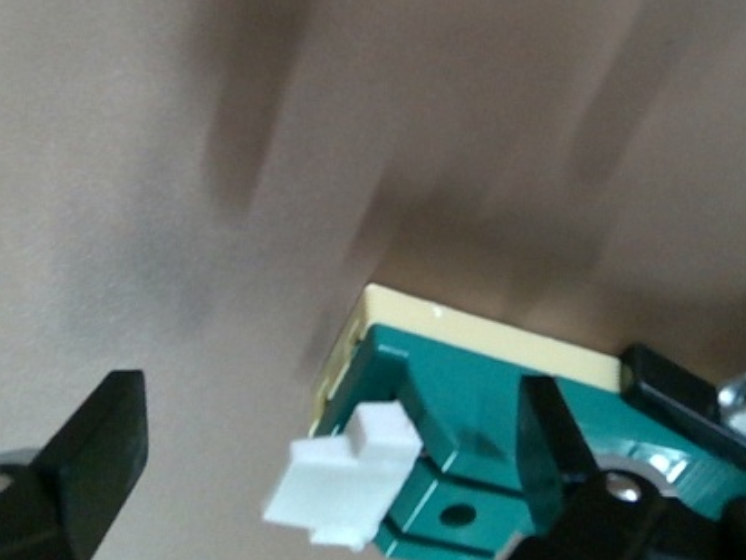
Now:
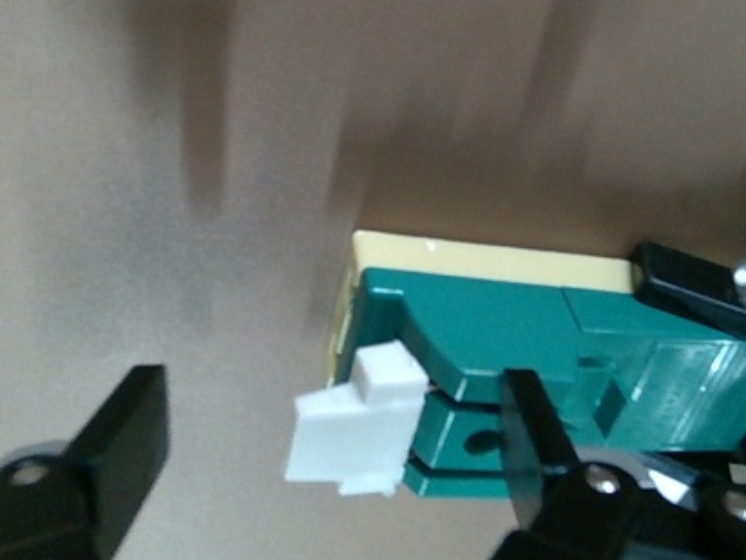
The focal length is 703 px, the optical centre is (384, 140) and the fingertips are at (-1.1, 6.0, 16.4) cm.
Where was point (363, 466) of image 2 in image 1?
[340, 519]
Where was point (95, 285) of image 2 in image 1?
[105, 287]
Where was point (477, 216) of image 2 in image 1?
[485, 291]
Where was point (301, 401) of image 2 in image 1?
[297, 445]
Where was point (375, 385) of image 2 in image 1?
[371, 442]
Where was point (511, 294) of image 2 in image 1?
[506, 374]
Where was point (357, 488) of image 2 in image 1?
[328, 538]
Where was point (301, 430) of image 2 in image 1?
[291, 474]
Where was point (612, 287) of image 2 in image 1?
[602, 384]
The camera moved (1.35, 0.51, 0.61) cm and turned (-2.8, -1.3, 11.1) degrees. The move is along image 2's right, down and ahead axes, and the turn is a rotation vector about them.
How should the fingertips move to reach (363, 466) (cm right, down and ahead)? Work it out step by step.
Match in image 1: (340, 519)
Lens distortion: small
With the camera's turn undone = (340, 519) rotated by (2.8, 1.3, -11.1) degrees = (425, 476)
Disparity in x = 425 - 363 = 62 px
Pixels from centre = 425 - 384 = 41 px
Depth = (focal length * move right - pixels from centre * move ahead) / disparity = (703 * 1.35 - 41 * 0.61) / 62 = (949.05 - 25.01) / 62 = 924.04 / 62 = 14.9 cm
Right of the camera = (x - centre x) * depth / focal length = (363 - 384) * 14.9 / 703 = -0.4 cm
Down from the camera = (y - centre y) * depth / focal length = (466 - 140) * 14.9 / 703 = 6.9 cm
From the fingertips = (right, down, depth) - fingertips = (-0.4, 6.9, 14.9) - (-1.1, 6.0, 16.4) = (0.7, 0.9, -1.5) cm
Would closing now pinch that exact spot? yes
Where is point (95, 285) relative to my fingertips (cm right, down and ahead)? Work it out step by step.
Match in image 1: (105, 287)
Lens distortion: small
With the camera's turn undone = (105, 287) rotated by (2.8, 1.3, -11.1) degrees = (156, 299)
Disparity in x = 156 - 95 = 61 px
Pixels from centre = 156 - 384 = -228 px
Depth = (focal length * move right - pixels from centre * move ahead) / disparity = (703 * 1.35 - (-228) * 0.61) / 61 = (949.05 - (-139.08)) / 61 = 1088.13 / 61 = 17.8 cm
Right of the camera = (x - centre x) * depth / focal length = (95 - 384) * 17.8 / 703 = -7.3 cm
Down from the camera = (y - centre y) * depth / focal length = (285 - 140) * 17.8 / 703 = 3.7 cm
From the fingertips = (right, down, depth) - fingertips = (-7.3, 3.7, 17.8) - (-1.1, 6.0, 16.4) = (-6.2, -2.3, 1.4) cm
Would closing now pinch that exact spot? no
